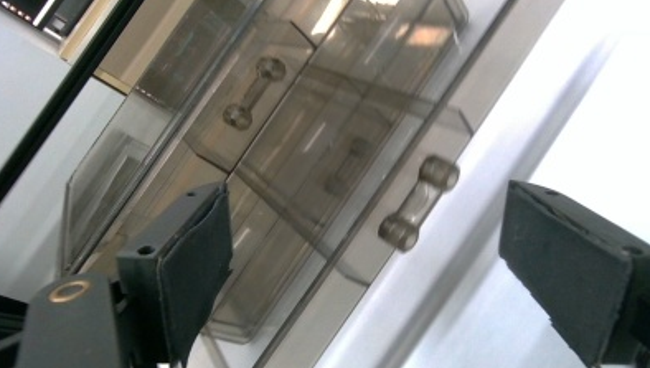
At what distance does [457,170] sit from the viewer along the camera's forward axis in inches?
4.77

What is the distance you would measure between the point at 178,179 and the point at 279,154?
48 millimetres

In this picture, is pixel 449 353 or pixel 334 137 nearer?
pixel 449 353

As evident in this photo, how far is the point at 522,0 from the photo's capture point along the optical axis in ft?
0.395

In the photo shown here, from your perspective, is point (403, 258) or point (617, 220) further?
point (403, 258)

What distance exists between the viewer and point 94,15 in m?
1.212

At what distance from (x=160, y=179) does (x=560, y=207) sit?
5.52 inches

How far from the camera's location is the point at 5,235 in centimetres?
107.4

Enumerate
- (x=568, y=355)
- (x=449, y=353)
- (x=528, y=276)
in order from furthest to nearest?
(x=449, y=353), (x=568, y=355), (x=528, y=276)

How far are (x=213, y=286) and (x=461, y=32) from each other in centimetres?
20.2

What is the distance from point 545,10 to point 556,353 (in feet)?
0.406

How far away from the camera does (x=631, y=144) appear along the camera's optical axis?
13.3cm

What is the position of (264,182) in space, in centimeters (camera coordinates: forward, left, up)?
(17.7, 3.0, 0.1)

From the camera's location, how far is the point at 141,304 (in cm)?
6.4

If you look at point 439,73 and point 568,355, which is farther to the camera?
point 439,73

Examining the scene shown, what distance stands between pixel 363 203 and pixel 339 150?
33 mm

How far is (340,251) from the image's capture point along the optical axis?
11.9 centimetres

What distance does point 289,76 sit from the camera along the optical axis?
163 mm

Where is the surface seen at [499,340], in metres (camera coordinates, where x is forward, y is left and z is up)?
(0.132, -0.064, -0.058)

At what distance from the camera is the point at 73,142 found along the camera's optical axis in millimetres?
1071

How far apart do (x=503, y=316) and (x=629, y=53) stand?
0.396 feet

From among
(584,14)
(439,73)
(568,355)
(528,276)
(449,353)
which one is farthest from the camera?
(439,73)

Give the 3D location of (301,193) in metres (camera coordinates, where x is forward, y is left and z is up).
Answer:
(0.190, 0.013, -0.005)
